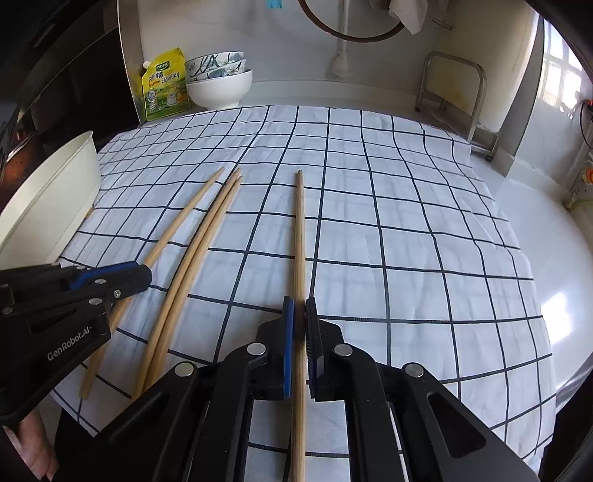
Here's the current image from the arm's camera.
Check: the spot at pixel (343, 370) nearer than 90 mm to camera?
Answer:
Yes.
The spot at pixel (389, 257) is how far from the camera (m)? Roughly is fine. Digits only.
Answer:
0.15
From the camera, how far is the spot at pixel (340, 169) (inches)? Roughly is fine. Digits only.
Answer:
9
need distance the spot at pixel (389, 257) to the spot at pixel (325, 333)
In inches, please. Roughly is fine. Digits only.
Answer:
3
